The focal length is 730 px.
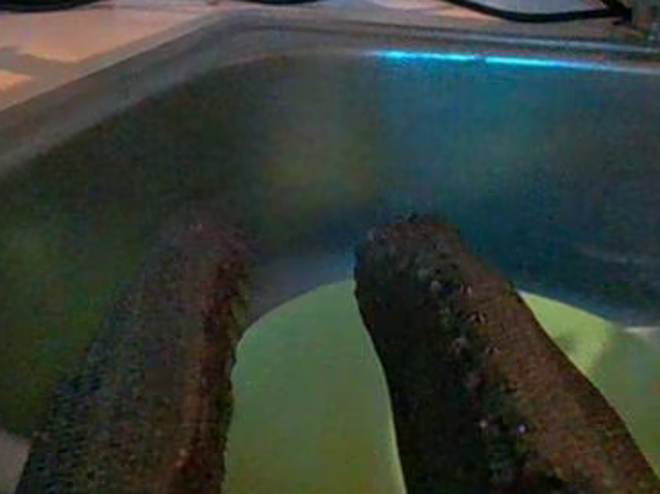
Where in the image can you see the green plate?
[304,437]

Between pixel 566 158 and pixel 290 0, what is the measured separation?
0.23m

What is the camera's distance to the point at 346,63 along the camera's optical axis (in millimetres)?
430

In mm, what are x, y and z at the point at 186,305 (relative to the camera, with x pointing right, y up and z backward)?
(-15, -6, -75)

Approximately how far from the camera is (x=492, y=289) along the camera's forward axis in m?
0.08

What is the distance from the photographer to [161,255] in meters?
0.09

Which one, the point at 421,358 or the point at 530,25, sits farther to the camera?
the point at 530,25

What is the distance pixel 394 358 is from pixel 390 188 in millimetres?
367

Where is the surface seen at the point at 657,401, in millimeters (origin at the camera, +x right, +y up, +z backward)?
(123, -58, -288)

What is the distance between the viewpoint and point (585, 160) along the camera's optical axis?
425 mm

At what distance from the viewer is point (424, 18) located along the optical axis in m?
0.48

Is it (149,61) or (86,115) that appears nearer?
(86,115)

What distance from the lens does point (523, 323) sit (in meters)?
0.08

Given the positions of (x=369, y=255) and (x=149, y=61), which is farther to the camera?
(x=149, y=61)

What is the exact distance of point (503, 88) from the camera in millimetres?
423

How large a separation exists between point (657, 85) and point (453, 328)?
373 mm

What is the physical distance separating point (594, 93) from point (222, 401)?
15.30 inches

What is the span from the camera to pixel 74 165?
29.8 cm
